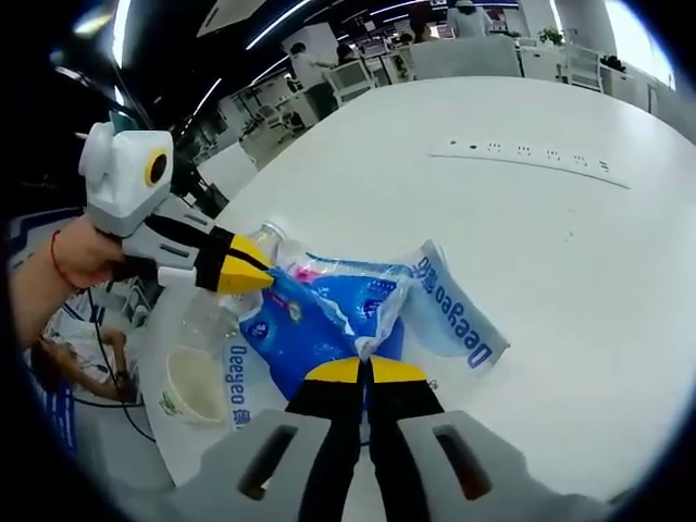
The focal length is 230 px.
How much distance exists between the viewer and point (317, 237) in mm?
255

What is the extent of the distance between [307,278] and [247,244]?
63mm

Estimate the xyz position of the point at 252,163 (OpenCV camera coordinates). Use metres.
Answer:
(-0.927, -0.798, 1.741)

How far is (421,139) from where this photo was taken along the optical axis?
317 millimetres

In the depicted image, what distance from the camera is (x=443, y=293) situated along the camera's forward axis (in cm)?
13.6

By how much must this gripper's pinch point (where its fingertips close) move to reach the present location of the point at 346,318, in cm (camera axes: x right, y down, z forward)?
(-1.9, -1.5, 1.4)

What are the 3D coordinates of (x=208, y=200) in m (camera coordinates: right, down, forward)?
(-0.417, -0.150, 0.524)

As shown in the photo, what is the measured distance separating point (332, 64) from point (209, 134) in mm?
3448

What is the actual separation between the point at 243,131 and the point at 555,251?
5.759 metres

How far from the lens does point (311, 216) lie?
0.288m

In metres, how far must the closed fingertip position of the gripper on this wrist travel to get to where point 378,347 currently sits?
0.004

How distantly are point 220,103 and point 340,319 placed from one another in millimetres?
5894

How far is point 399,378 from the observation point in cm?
8.7

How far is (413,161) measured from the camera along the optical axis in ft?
0.923

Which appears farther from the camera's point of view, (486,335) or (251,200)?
(251,200)

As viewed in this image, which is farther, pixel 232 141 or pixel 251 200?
pixel 232 141

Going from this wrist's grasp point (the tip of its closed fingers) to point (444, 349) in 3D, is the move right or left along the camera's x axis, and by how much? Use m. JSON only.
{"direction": "right", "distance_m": 0.039}

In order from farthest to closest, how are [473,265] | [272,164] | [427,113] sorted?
[272,164] > [427,113] > [473,265]

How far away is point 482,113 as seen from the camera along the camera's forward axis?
313mm

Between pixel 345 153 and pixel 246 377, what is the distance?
0.369 meters

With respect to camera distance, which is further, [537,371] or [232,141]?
[232,141]

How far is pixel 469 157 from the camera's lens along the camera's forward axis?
0.803ft

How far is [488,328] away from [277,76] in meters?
5.742

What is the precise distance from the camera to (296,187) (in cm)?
36.8

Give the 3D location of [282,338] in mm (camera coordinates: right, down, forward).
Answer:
(-59, 64, 161)

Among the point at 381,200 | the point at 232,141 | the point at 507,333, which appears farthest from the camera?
the point at 232,141

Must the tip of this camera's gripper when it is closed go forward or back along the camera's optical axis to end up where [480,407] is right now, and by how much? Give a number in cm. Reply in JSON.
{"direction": "back", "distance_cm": 2.9}
